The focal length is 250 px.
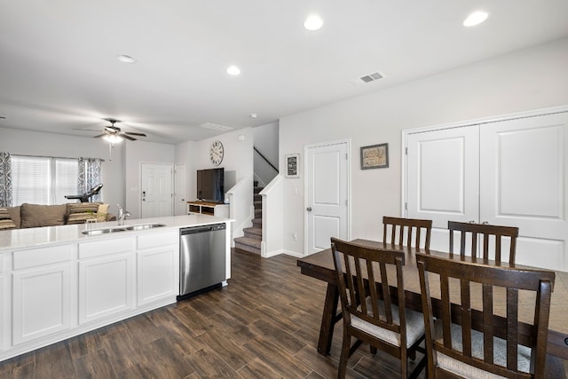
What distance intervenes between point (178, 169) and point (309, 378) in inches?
284

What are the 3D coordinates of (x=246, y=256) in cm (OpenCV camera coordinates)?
(-70, 124, 459)

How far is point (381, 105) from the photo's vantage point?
3418 mm

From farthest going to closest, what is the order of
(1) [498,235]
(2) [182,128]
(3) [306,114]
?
(2) [182,128], (3) [306,114], (1) [498,235]

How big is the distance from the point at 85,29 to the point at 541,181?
4306 mm

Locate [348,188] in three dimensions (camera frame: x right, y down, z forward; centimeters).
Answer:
(98, -1, 379)

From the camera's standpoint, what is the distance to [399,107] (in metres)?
3.25

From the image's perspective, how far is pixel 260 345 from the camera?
6.72ft

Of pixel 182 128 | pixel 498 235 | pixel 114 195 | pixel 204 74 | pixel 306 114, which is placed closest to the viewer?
pixel 498 235

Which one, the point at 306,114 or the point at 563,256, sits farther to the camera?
the point at 306,114

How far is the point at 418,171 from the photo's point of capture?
3109 mm

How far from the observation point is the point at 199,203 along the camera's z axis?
6020mm

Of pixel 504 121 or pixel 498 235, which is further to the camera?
pixel 504 121

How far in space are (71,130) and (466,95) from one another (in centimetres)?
752

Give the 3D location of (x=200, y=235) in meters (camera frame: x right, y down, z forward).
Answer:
(-1.00, 0.55, 2.96)

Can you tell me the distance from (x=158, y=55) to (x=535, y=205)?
3993mm

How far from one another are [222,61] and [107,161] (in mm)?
6119

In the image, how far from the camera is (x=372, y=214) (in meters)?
3.52

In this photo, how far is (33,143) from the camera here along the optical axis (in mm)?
5898

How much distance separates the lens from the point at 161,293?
2662 mm

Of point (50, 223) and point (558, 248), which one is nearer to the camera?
point (558, 248)

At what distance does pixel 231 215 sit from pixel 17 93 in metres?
3.71

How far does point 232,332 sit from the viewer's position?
7.34 feet
